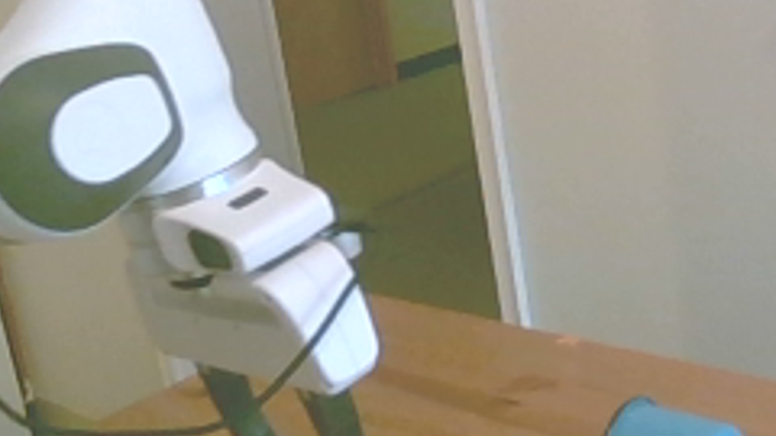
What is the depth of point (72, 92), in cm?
60.0
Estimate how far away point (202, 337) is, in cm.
76.4
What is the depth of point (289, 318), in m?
0.668
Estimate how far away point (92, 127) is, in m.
0.609
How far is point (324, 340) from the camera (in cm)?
67.4
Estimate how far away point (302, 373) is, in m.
0.696
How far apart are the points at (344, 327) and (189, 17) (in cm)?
18.5
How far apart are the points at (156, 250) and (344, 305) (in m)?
0.109
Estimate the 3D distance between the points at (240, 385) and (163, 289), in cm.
7.8
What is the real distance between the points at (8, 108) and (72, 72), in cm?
3.5
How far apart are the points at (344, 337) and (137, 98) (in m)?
0.164
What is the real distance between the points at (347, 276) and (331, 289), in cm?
1.2
